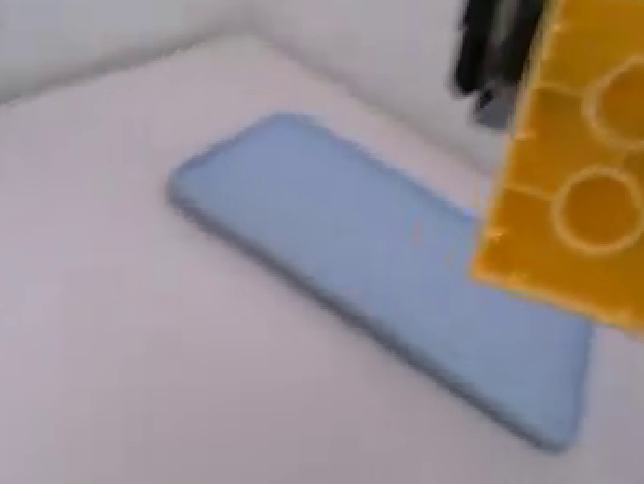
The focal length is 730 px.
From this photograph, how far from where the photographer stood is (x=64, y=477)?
35.1 cm

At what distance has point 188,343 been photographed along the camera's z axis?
0.469 metres

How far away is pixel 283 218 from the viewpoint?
0.635 m

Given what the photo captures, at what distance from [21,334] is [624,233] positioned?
0.379 meters

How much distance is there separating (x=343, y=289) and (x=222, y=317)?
0.395 feet

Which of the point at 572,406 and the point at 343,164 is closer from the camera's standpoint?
the point at 572,406

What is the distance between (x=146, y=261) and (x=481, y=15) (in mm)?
369

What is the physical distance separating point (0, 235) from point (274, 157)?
310 mm

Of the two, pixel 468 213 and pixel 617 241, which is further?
pixel 468 213

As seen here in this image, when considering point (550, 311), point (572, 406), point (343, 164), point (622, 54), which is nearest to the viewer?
point (622, 54)

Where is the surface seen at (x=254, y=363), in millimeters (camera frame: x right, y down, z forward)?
(-46, 81, 479)

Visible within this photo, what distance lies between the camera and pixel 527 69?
0.367ft

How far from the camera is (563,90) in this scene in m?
0.106

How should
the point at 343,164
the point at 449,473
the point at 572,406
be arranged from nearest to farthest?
the point at 449,473 → the point at 572,406 → the point at 343,164

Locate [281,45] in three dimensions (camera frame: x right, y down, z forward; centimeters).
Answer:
(-5.4, -25.6, 96.3)

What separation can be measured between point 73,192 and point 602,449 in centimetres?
46.0

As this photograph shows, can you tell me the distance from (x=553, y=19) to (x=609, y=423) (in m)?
0.583

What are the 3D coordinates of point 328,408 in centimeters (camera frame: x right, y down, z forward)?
(0.4, 11.0, 47.8)

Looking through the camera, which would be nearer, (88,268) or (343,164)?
(88,268)

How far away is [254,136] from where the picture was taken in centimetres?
73.5

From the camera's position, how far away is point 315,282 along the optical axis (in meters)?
0.574

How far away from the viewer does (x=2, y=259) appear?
1.486ft

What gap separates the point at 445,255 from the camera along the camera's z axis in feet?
2.334
